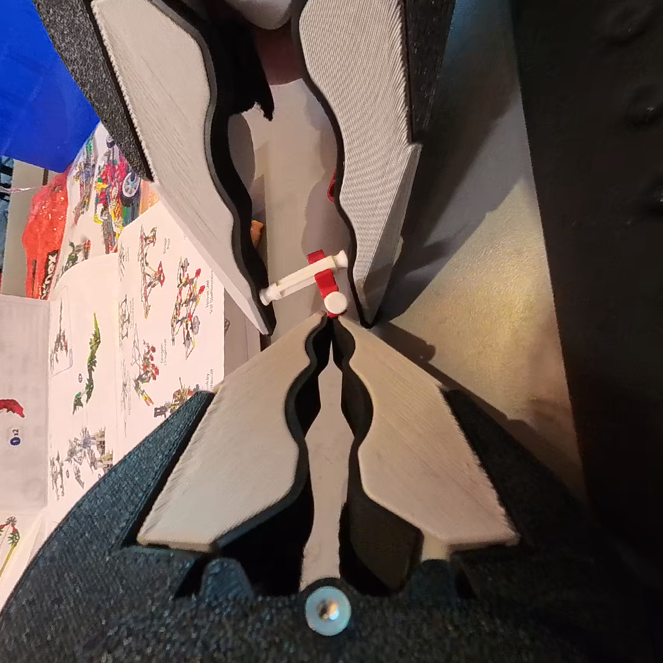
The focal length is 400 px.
**Question:** Between the crosswise rod seen at (x=298, y=280) and the surface at (x=258, y=522), how far is it?
**Answer:** 9 centimeters

**Question:** I want to know how far the surface at (x=240, y=8) is from the surface at (x=406, y=282).
**Answer:** 9 centimeters

**Question:** Please report the distance between the lens and the surface at (x=222, y=30).
**Answer:** 12 centimeters

